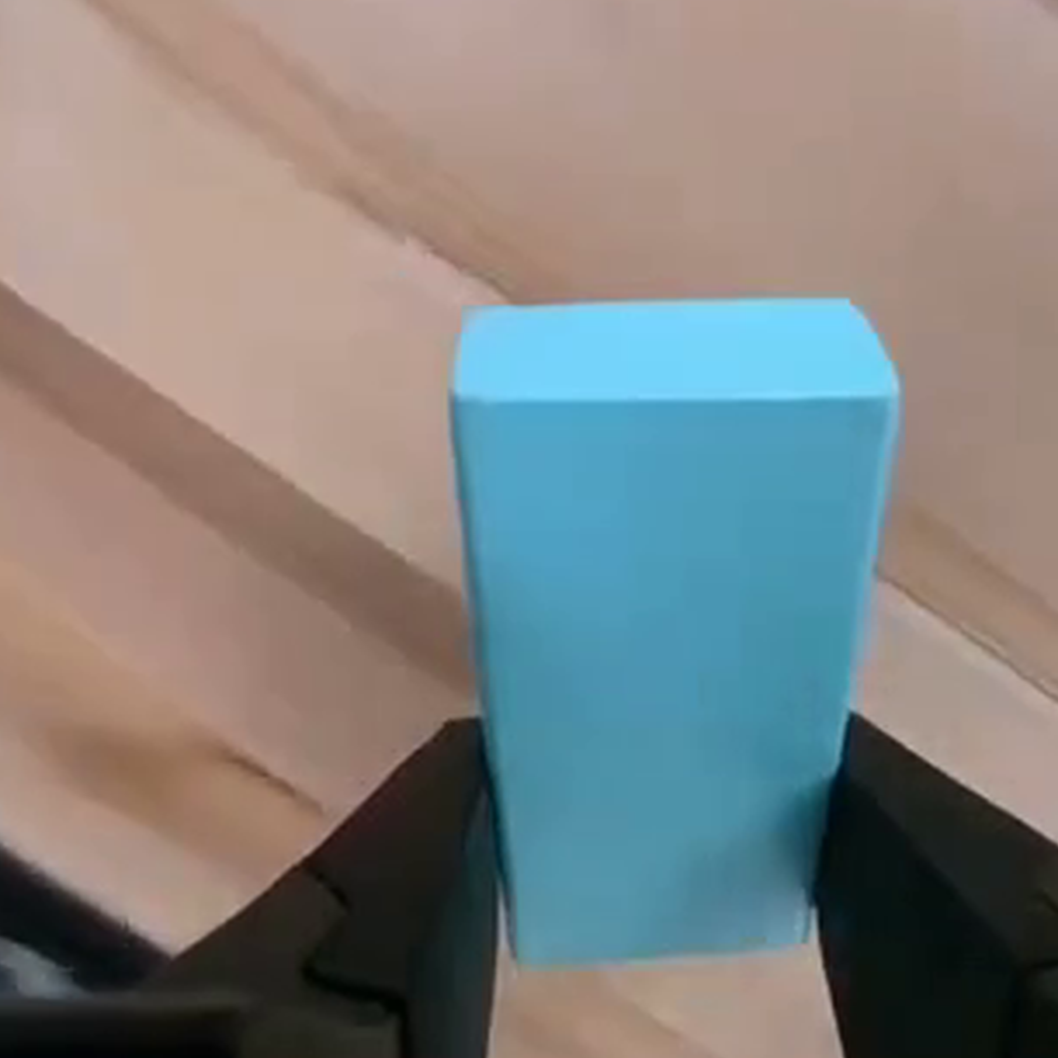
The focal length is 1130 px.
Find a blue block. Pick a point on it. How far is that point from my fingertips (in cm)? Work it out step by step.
Where the fingertips would meet: at (650, 764), depth ~ 10.9 cm
Blue block: at (674, 428), depth ~ 7.3 cm
Ahead = object depth - fingertip depth = 7.3 - 10.9 = -3.6 cm
Right of the fingertips ~ -0.2 cm
Down from the fingertips ~ -2.8 cm
Distance = sqrt(ahead**2 + right**2 + down**2) = sqrt((-3.6)**2 + (-0.2)**2 + (-2.8)**2) = 4.6 cm
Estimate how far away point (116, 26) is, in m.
0.119
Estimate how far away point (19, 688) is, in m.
0.174
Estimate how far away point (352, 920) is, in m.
0.067
